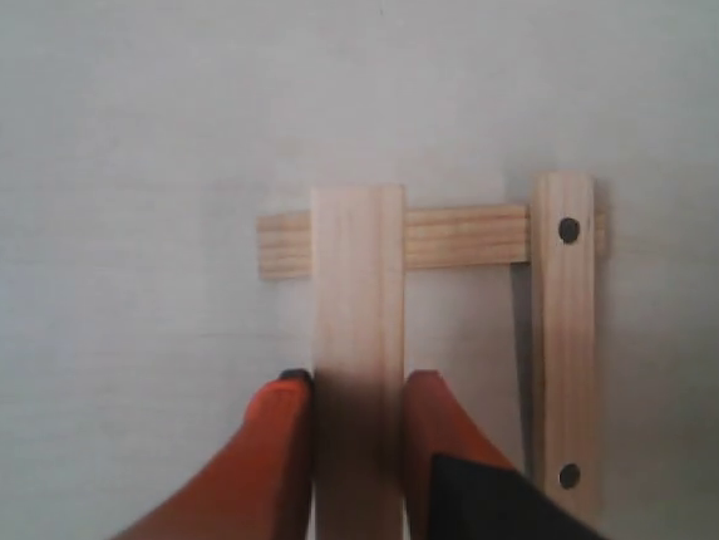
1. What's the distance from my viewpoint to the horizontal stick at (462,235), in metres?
around 0.181 metres
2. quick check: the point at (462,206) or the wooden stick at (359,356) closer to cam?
the wooden stick at (359,356)
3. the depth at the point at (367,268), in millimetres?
around 108 millimetres
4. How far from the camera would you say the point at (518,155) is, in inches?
around 7.6 inches
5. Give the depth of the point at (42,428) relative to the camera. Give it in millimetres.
around 155 millimetres
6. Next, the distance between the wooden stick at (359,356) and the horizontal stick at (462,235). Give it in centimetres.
around 8.3 centimetres
